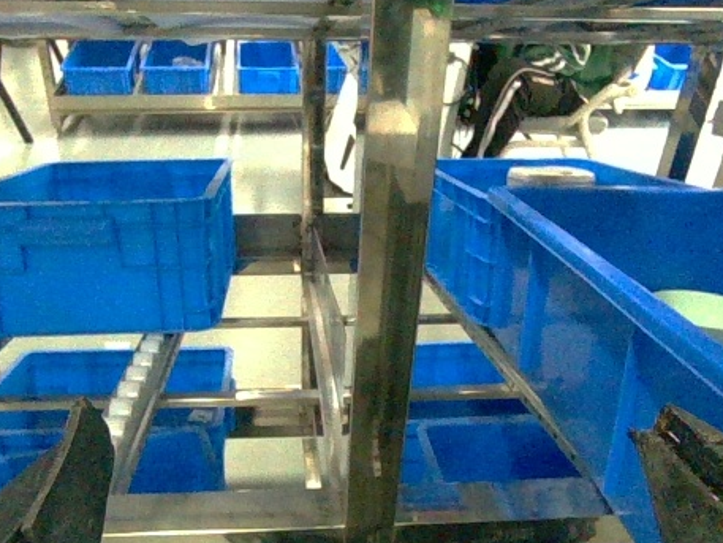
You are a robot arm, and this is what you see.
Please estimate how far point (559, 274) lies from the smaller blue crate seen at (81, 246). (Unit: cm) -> 51 centimeters
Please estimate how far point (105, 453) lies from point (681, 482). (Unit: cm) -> 8 centimeters
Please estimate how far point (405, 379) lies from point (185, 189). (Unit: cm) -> 78 centimeters
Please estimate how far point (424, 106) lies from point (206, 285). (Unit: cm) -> 49 centimeters
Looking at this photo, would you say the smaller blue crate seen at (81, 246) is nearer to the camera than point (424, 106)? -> no
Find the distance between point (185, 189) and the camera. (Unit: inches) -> 43 inches
